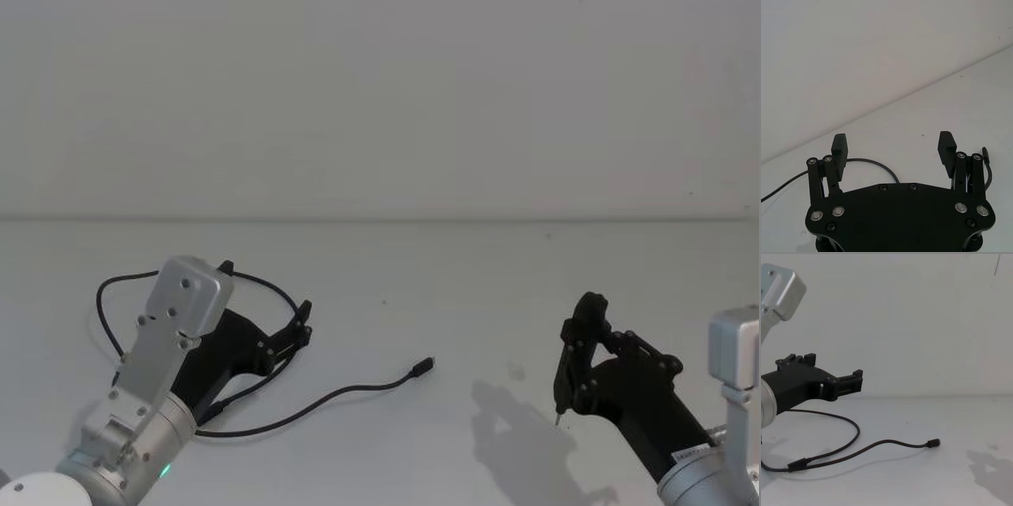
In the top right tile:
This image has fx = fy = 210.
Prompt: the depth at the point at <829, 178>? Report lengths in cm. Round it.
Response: Its depth is about 13 cm.

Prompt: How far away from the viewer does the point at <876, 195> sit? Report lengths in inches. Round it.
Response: The camera is 4 in from the point at <876, 195>.

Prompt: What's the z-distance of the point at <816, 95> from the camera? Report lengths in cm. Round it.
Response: I'd say 46 cm.

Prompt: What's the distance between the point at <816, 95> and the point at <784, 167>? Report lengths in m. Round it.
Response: The distance is about 0.17 m.

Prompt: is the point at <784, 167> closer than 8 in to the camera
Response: nope

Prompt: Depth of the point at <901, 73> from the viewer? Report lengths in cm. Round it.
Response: Roughly 54 cm from the viewpoint.

